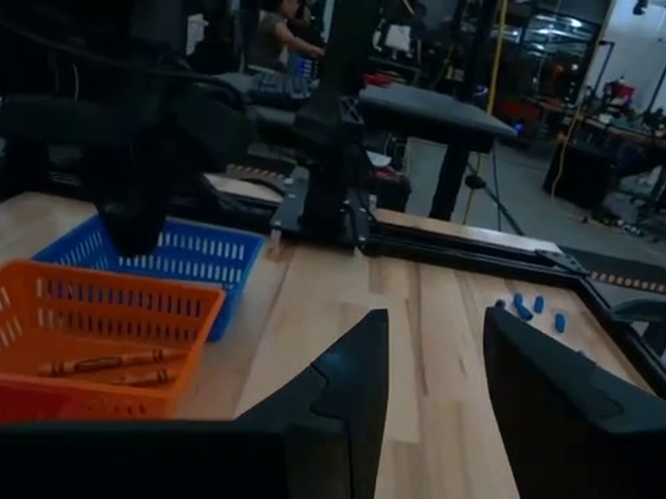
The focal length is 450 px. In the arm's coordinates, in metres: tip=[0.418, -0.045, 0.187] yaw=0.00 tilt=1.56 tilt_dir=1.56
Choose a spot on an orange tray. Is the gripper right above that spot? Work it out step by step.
Orange tray: at (43, 313)
Going straight down, the gripper lands: below the picture
Error right in the picture ~ -0.233 m
Error up in the picture ~ 0.196 m
Picture right, in the arm's axes = (cos(yaw), sin(yaw)) = (cos(0.00), sin(0.00)) = (1.000, 0.000)
Picture up, in the arm's axes = (-sin(yaw), cos(yaw)) = (0.000, 1.000)
Move = error right * picture right + error up * picture up = -0.233 * (1.000, 0.000) + 0.196 * (0.000, 1.000) = (-0.233, 0.196) m
Goal = tip + move = (0.418, -0.045) + (-0.233, 0.196) = (0.185, 0.151) m
Distance to move = sqrt((-0.233)**2 + 0.196**2) = 0.304 m
Lined up (within 0.02 m)? 0.304 >= 0.02, so no
